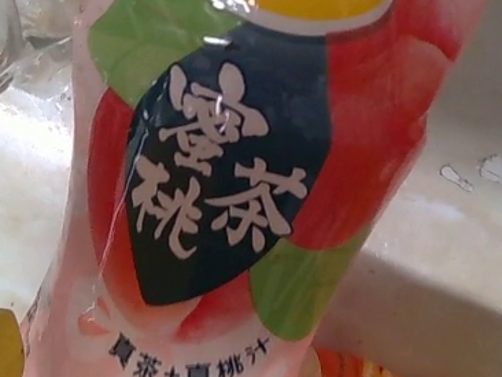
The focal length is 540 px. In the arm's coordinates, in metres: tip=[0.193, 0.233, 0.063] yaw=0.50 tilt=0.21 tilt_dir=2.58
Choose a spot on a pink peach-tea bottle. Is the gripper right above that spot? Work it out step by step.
Pink peach-tea bottle: at (275, 141)
Going straight down, the gripper lands at: (264, 335)
Offset right in the picture ~ 0.003 m
Offset up in the picture ~ 0.038 m
Picture right, in the arm's axes = (cos(yaw), sin(yaw)) = (cos(0.50), sin(0.50)) = (0.878, 0.479)
Picture up, in the arm's axes = (-sin(yaw), cos(yaw)) = (-0.479, 0.878)
Move = offset right * picture right + offset up * picture up = 0.003 * (0.878, 0.479) + 0.038 * (-0.479, 0.878) = (-0.016, 0.035) m
Target = tip + move = (0.193, 0.233) + (-0.016, 0.035) = (0.177, 0.268) m
Length of the move = sqrt((-0.016)**2 + 0.035**2) = 0.038 m
Lined up (within 0.02 m)? 0.038 >= 0.02, so no
